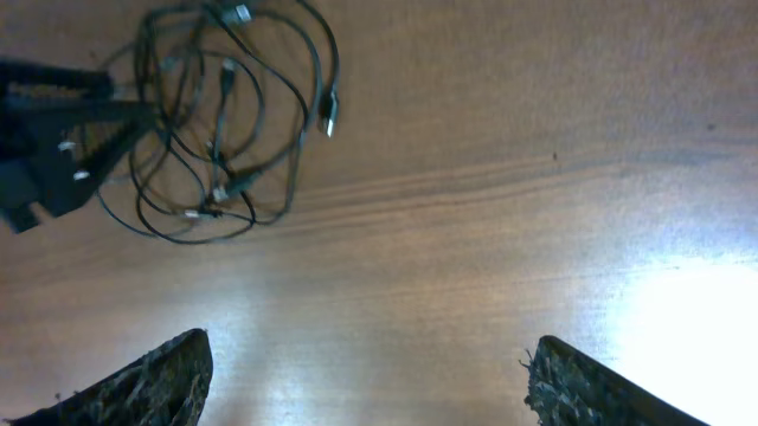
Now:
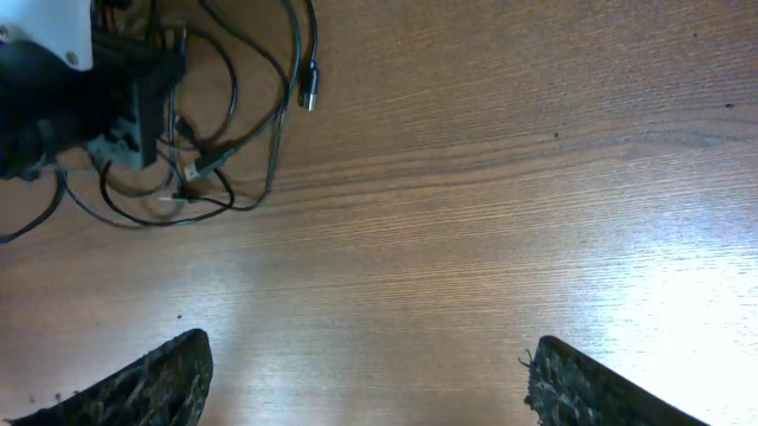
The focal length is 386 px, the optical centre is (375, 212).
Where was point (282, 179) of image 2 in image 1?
[301, 200]
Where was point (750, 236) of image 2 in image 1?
[740, 245]
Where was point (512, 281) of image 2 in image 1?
[519, 292]
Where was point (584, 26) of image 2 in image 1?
[576, 60]
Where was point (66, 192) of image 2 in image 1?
[106, 210]
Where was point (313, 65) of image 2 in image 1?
[333, 96]
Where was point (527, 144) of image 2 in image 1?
[529, 165]
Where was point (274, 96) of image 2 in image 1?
[297, 125]
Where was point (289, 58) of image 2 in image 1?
[311, 89]
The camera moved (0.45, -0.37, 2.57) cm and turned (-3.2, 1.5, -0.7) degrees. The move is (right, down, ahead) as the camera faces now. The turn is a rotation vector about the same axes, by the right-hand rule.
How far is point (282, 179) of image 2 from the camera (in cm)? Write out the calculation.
Match in image 1: (301, 200)
Lens distortion: small
With the camera's turn undone = (301, 200) rotated by (3.2, -1.5, 0.7) degrees = (290, 177)
Disparity in x = 290 - 282 = 8 px, too small to triangulate
Depth by eye ≈ 31.4 cm
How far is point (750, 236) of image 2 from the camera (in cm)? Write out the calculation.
Match in image 1: (740, 245)
Lens distortion: small
With the camera's turn undone = (740, 245) rotated by (3.2, -1.5, 0.7) degrees = (720, 227)
Disparity in x = 720 - 750 = -30 px
Pixels from centre = 720 - 375 = 345 px
Depth = (focal length * move right - pixels from centre * move ahead) / disparity = (386 * 0.45 - 345 * 2.57) / (-30) = (173.7 - 886.65) / (-30) = -712.95 / (-30) = 23.8 cm
